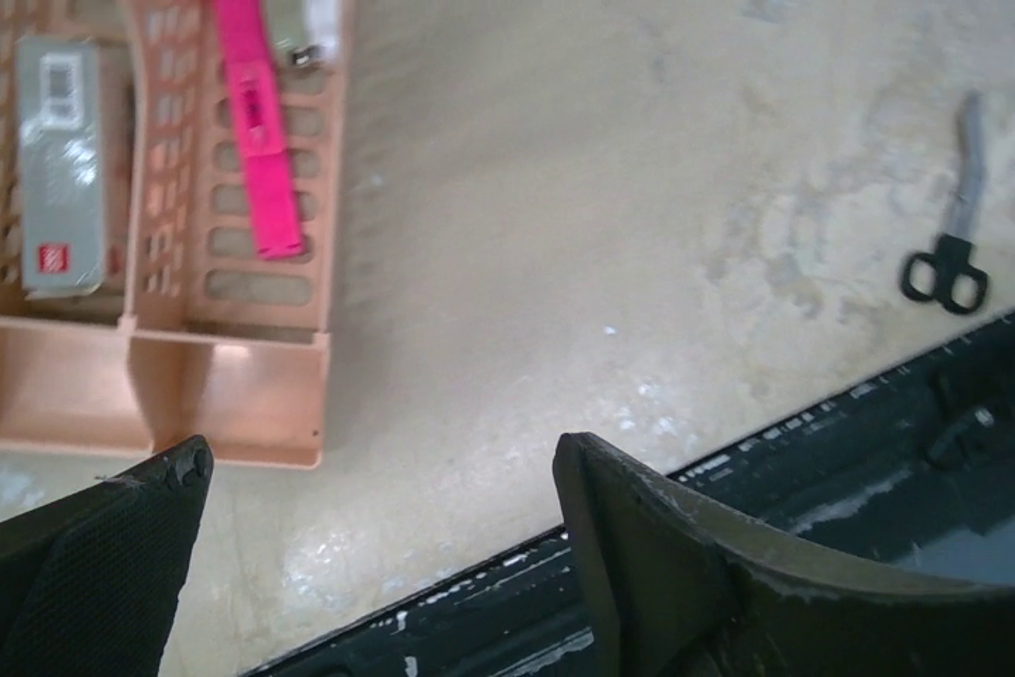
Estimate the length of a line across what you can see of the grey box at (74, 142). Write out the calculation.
True size: about 11.4 cm
Edges: (74, 40), (74, 295)
Size in the image = 295 - 40 = 255 px
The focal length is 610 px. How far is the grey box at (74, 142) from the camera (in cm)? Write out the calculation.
Distance from the camera = focal length * true size / size in the image = 610 * 11.4 / 255 = 27.3 cm
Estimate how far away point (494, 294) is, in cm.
35.7
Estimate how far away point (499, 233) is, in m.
0.357
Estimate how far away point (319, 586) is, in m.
0.348
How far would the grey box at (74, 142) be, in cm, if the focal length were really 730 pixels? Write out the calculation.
Distance from the camera = focal length * true size / size in the image = 730 * 11.4 / 255 = 32.6 cm
